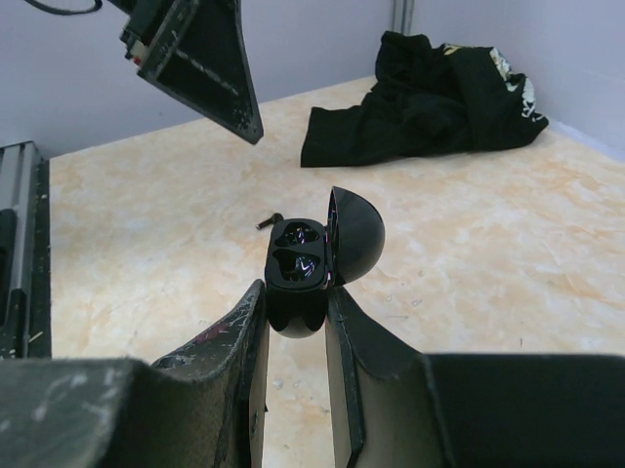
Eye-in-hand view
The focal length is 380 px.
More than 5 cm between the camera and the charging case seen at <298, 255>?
Yes.

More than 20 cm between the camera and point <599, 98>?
Yes.

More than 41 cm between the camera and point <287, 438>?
No.

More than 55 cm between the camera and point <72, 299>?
No.

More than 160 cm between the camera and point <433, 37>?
No.

